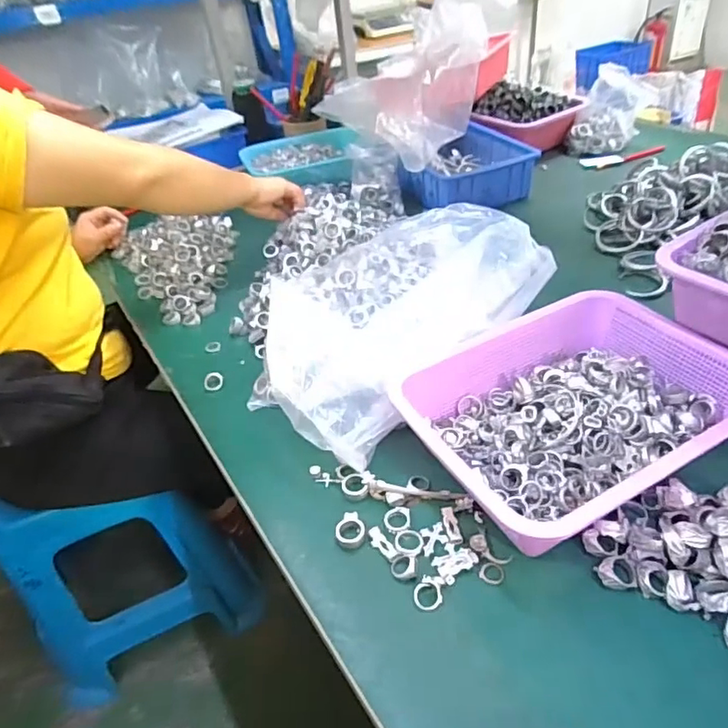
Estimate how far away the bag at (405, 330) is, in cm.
63.6
